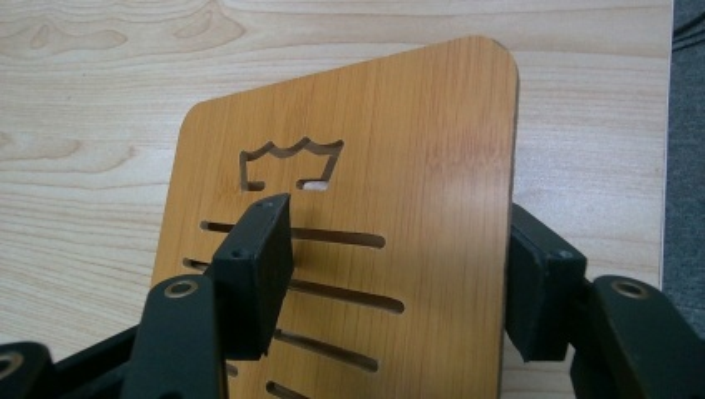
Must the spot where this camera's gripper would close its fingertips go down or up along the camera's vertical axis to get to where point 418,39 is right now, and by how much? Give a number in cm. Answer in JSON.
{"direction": "up", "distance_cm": 7.2}

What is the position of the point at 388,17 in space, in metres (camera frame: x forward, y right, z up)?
(0.151, 0.015, 0.076)

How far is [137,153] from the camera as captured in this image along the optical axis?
0.169 metres

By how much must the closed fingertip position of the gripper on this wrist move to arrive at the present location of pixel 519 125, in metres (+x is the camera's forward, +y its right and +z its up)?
(0.019, 0.053, 0.033)

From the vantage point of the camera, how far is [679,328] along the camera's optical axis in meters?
0.056

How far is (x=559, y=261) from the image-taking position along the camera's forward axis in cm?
6.6

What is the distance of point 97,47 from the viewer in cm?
18.6

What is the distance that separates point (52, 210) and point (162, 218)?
2.50 inches

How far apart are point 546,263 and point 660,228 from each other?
0.082m

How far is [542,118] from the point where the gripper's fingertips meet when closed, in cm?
7.2

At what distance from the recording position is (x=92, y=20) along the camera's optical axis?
19.0 centimetres

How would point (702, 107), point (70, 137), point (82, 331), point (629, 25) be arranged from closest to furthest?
point (629, 25) < point (82, 331) < point (70, 137) < point (702, 107)

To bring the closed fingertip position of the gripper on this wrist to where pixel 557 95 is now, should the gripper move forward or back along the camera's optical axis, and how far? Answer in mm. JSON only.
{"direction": "forward", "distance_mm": 18}

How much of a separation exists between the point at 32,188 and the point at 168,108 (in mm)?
84

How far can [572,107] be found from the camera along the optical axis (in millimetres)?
128

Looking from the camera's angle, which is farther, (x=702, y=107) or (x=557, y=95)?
(x=702, y=107)

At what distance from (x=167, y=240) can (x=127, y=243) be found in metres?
0.037

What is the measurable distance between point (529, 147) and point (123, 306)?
179 millimetres

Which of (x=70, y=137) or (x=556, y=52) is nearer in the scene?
(x=556, y=52)

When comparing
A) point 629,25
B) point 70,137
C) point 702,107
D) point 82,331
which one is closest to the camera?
point 629,25

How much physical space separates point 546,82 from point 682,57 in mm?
876

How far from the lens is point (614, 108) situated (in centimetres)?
12.5

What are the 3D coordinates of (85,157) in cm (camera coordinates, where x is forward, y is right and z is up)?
(17.6, -13.0, 2.1)

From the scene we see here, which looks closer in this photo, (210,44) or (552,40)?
(552,40)

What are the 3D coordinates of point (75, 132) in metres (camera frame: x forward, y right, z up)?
(0.180, -0.139, 0.034)

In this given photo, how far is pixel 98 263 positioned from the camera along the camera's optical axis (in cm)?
16.4

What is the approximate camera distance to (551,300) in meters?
0.068
